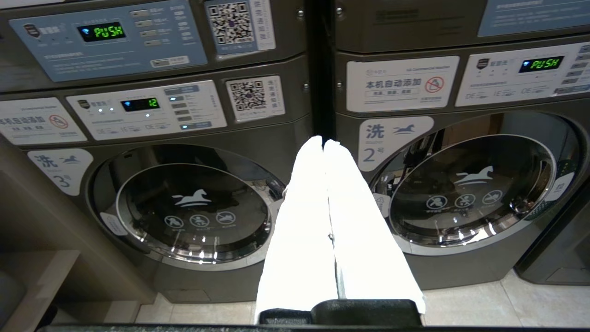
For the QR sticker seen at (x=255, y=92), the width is 99 millimeters.
